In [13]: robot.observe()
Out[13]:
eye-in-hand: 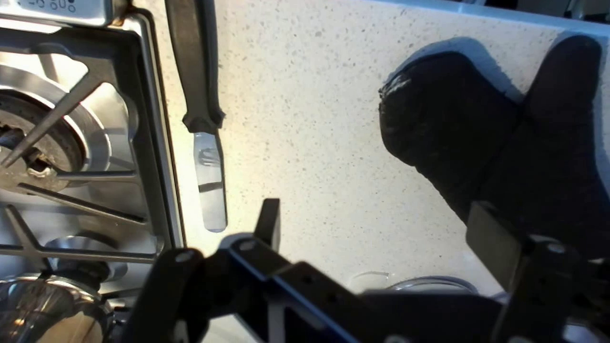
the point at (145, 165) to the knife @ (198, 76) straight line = 11.0 centimetres
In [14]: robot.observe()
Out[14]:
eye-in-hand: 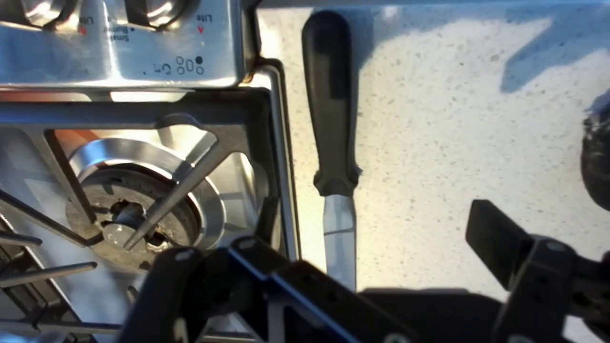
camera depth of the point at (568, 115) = 23.3 centimetres
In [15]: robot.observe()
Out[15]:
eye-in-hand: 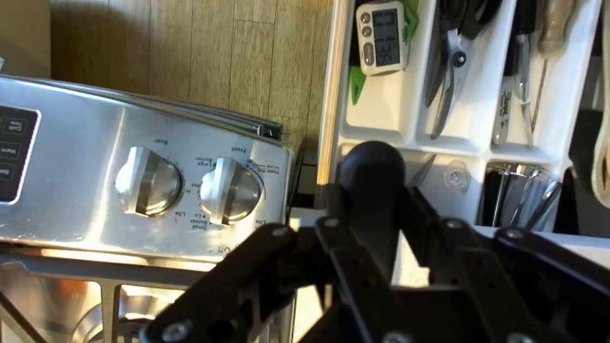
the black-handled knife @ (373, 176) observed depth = 15.7 centimetres
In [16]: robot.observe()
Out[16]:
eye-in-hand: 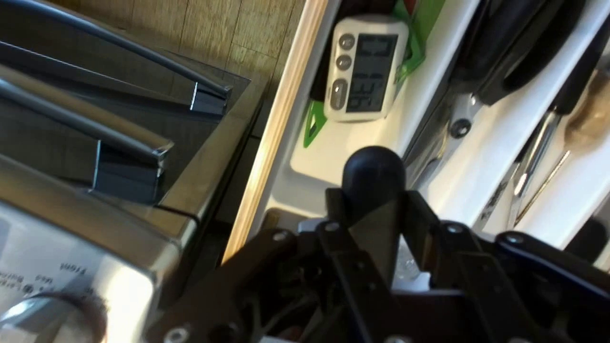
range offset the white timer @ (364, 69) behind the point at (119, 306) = 7.9 centimetres
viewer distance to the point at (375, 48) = 27.0 centimetres
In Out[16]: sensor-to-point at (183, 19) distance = 96.5 centimetres
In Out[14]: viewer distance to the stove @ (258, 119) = 21.8 centimetres
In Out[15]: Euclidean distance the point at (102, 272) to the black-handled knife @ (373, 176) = 26.2 centimetres
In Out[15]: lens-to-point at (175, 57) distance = 121.5 centimetres
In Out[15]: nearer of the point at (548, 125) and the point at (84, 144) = the point at (84, 144)
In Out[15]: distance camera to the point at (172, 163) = 31.5 centimetres
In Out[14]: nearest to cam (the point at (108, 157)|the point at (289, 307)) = the point at (289, 307)
